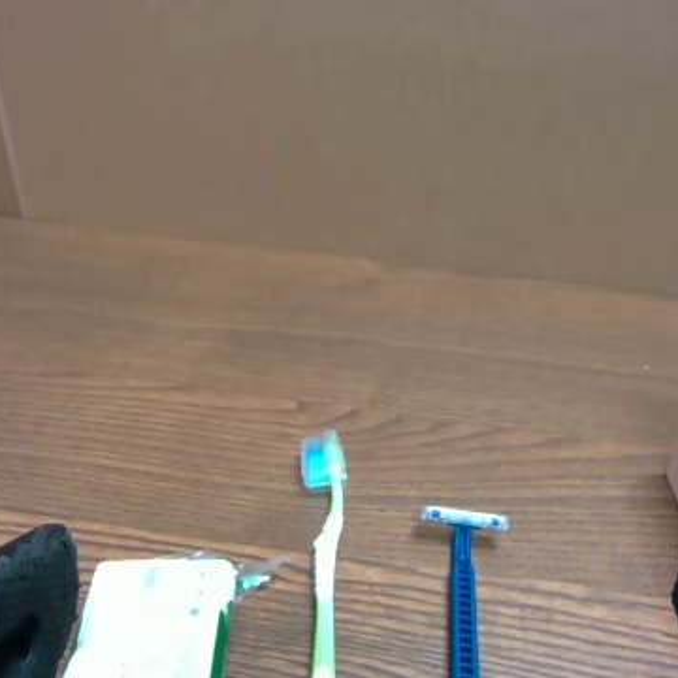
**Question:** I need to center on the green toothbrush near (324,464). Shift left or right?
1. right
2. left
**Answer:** 2

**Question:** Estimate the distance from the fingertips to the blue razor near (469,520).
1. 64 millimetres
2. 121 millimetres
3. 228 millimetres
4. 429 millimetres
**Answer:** 3

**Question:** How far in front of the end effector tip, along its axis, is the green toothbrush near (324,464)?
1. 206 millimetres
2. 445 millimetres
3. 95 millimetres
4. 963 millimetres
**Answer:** 1

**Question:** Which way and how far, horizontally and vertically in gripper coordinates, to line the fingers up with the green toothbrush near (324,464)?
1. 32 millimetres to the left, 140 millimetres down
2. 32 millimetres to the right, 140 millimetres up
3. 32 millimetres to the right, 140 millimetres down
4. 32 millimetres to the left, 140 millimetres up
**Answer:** 1

